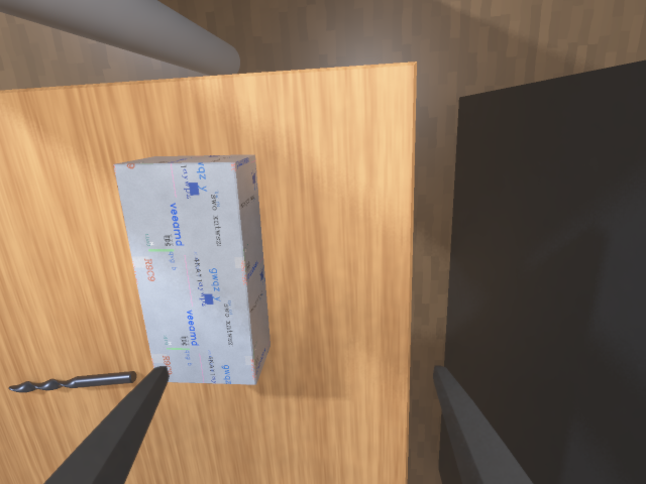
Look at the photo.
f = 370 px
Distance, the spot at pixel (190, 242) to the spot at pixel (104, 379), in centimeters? ~16.3cm
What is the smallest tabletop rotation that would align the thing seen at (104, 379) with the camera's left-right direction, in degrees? ~9°
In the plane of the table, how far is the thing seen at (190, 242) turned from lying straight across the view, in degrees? ~89°
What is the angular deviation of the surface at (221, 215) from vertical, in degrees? ~90°
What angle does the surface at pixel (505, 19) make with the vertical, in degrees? ~90°
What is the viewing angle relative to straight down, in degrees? ~19°
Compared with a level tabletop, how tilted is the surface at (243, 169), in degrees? ~90°
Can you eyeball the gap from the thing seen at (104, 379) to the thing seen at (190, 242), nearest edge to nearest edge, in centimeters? ~5.0cm
